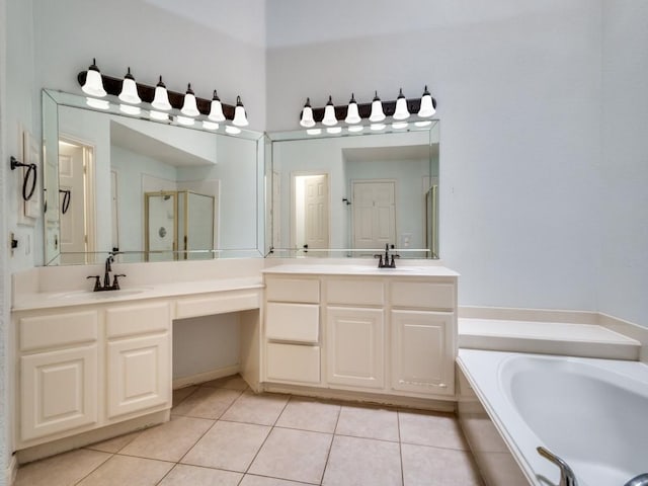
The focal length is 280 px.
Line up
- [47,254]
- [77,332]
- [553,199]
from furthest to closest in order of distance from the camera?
1. [553,199]
2. [47,254]
3. [77,332]

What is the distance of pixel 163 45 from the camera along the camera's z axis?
2.08 m

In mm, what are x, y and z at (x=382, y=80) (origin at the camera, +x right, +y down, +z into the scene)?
(472, -1318, 2279)

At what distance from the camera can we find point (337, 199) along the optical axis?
2.36 metres

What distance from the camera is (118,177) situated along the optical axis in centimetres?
191

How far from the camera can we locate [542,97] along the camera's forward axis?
79.4 inches

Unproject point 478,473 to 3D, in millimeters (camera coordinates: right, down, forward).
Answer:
(727, 1085, 1324)

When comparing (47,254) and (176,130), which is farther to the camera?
(176,130)

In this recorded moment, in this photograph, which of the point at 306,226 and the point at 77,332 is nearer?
the point at 77,332

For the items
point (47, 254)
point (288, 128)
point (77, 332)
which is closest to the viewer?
point (77, 332)

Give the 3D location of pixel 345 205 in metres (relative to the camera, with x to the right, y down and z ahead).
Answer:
(0.18, -0.32, 2.35)

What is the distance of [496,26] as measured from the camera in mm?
2066

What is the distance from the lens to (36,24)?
1683mm

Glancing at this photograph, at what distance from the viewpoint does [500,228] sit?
2.09m

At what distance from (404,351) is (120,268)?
1951 millimetres

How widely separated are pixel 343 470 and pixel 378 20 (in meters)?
3.04

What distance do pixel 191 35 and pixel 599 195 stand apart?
10.5 ft

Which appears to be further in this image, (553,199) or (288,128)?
(288,128)

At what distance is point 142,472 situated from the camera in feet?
4.40

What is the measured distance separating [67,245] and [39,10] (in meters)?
1.42

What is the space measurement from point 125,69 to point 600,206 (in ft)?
11.3

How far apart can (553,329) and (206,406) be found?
238cm

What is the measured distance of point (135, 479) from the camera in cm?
130
